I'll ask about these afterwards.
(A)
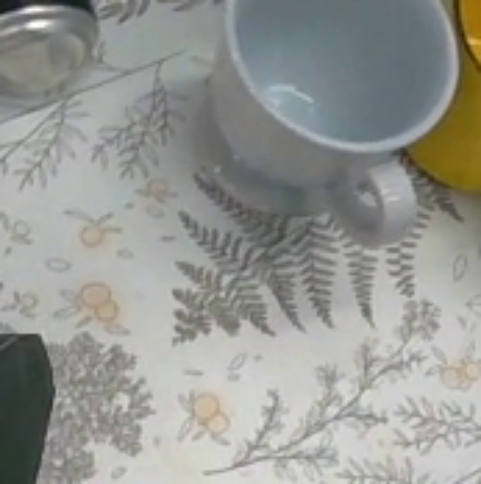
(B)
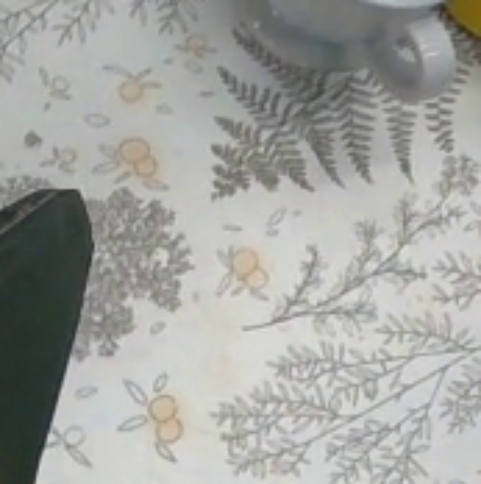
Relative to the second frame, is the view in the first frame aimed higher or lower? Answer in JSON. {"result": "higher"}
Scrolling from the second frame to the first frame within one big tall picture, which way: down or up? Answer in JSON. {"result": "up"}
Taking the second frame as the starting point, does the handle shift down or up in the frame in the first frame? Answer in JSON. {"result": "down"}
